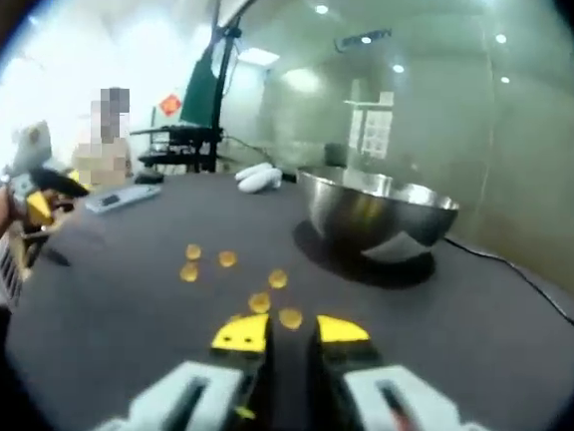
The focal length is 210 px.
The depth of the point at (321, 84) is 65.9 centimeters.
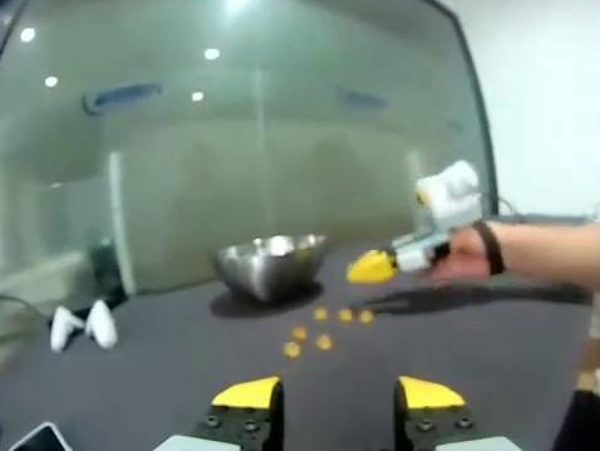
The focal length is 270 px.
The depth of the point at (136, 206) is 59.6 centimeters.
